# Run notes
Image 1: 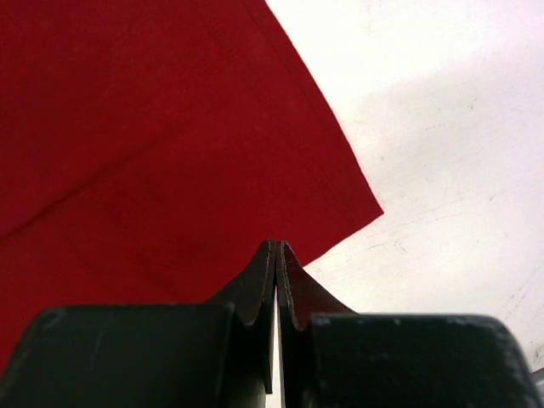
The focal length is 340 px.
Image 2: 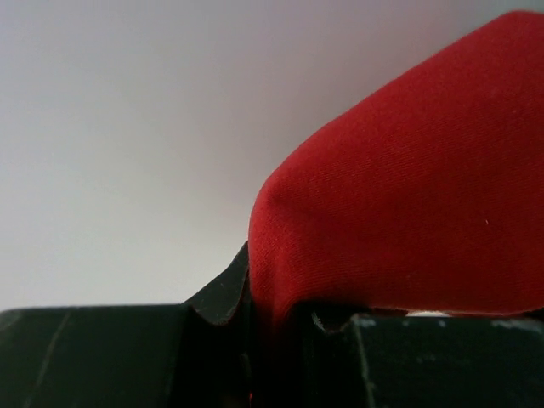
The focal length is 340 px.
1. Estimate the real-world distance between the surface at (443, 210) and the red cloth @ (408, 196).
about 0.4 in
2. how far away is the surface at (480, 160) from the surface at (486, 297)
about 1.5 in
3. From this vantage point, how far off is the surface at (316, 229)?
about 3.4 in
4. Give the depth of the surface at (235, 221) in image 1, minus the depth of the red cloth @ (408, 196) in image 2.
5.0 in
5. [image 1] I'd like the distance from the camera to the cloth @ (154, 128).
about 7.7 in
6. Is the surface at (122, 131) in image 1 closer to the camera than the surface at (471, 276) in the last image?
no
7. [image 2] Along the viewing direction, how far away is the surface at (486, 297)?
about 3.5 in
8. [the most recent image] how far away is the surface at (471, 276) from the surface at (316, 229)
about 1.7 in
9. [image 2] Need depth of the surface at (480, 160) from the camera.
about 3.6 in
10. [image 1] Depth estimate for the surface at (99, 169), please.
about 7.7 in
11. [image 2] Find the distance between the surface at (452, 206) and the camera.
about 3.6 in
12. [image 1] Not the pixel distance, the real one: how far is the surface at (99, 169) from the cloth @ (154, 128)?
about 1.6 in
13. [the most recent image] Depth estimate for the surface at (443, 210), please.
about 3.6 in
